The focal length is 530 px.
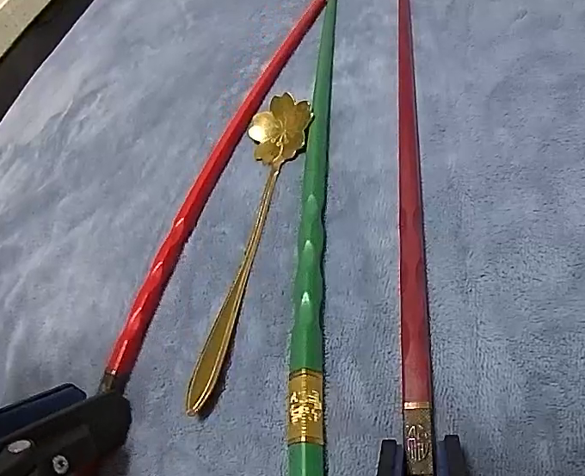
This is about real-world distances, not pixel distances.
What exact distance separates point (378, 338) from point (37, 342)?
0.153 m

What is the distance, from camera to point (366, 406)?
130mm

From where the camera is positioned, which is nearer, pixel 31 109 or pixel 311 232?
pixel 311 232

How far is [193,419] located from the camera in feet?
0.500

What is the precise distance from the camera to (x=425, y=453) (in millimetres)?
113

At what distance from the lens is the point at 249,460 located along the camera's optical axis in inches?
5.37

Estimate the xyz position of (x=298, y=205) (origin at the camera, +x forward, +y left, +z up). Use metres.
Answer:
(0.181, -0.002, 0.011)

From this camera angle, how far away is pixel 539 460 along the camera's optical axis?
0.103 m

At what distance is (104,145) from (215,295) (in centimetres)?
14.0

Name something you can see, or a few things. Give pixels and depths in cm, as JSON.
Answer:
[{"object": "dark red chopstick", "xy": [409, 196], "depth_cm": 16.0}]

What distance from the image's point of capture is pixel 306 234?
0.543 ft

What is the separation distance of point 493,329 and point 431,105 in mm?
89

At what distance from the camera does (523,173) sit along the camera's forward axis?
149mm

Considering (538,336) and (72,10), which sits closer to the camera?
(538,336)

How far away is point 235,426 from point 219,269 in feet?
0.183

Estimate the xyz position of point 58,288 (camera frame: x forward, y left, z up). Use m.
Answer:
(0.222, 0.106, -0.018)

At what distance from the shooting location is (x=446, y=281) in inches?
5.49

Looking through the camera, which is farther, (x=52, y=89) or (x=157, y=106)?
(x=52, y=89)
